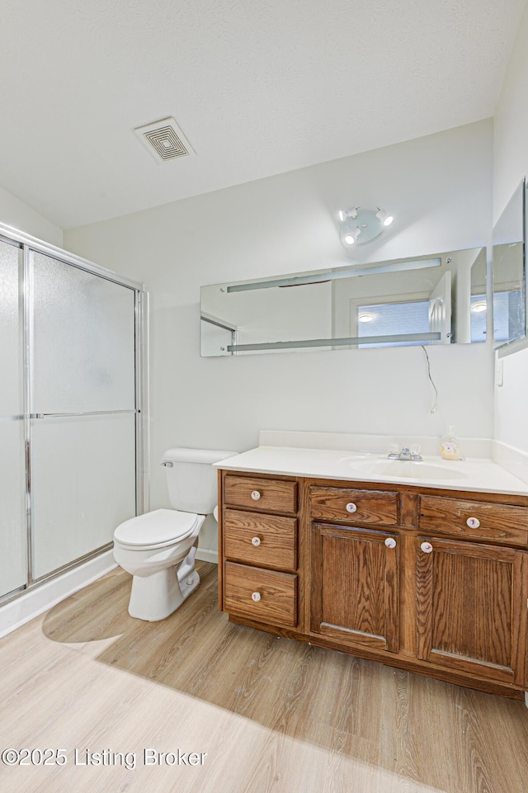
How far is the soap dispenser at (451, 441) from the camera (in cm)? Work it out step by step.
Edges: (450, 426), (454, 461)
True size: about 17.2 cm
Apparent size = sqrt((454 - 450)^2 + (461 - 426)^2) = 35 px
Focal length: about 360 px
Distance from the camera = focal length * true size / apparent size = 360 * 17.2 / 35 = 176.9 cm
